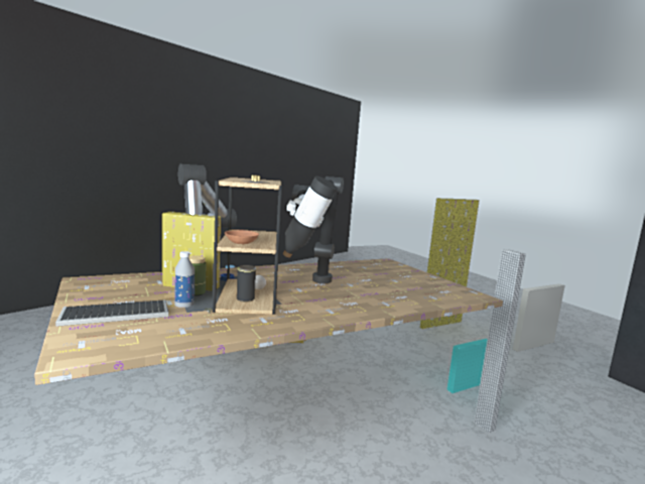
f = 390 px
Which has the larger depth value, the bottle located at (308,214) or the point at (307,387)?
Ranking the bottle located at (308,214) and the point at (307,387) by depth, the farther comes out as the point at (307,387).
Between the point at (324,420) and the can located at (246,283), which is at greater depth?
Depth comparison of the point at (324,420) and the can located at (246,283): the farther is the point at (324,420).
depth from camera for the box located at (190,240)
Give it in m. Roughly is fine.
The distance from the camera to the box located at (190,240) is 1.5 m.
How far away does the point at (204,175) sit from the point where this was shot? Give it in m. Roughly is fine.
The estimated depth of the point at (204,175) from the camera is 1.6 m.
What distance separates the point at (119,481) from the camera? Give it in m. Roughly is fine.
From where the picture was taken, the point at (119,481) is about 1.7 m away.
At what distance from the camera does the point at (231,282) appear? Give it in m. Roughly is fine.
As far as I can tell, the point at (231,282) is 1.6 m from the camera.
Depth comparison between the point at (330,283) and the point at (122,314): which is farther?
Between the point at (330,283) and the point at (122,314), the object deeper in the scene is the point at (330,283).
